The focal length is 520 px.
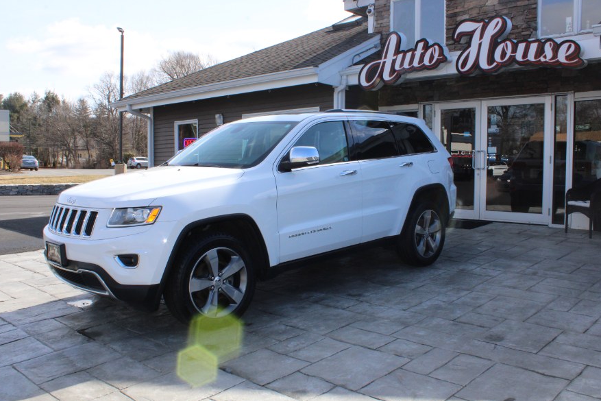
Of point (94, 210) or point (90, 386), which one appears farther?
point (94, 210)

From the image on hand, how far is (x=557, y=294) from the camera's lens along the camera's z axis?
5186mm

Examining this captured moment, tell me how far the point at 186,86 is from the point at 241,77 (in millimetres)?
2422

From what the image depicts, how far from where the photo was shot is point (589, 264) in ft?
21.2

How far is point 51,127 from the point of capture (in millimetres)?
65646

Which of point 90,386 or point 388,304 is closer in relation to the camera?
point 90,386

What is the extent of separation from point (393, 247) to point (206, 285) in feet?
9.01

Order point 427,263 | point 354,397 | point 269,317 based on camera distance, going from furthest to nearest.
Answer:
point 427,263 → point 269,317 → point 354,397

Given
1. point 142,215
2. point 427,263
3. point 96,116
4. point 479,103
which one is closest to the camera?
point 142,215

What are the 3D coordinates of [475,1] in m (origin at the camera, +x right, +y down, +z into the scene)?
(3.32, -3.79, 9.81)

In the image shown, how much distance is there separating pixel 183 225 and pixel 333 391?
5.34ft

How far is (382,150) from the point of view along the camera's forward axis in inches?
228

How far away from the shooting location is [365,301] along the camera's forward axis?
504cm

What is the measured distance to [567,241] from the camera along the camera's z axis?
7935mm

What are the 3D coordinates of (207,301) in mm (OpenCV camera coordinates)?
(-753, 814, 4170)

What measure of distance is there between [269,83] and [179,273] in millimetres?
7570

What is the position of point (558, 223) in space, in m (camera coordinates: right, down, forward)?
(4.56, 0.41, 9.12)

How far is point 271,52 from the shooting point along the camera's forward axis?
14105 millimetres

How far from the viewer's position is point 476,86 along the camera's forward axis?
383 inches

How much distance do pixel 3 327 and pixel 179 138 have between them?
35.4 ft

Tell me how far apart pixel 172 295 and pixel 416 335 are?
1939 mm

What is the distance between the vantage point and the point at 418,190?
19.8ft

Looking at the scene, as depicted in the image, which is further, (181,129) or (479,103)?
(181,129)
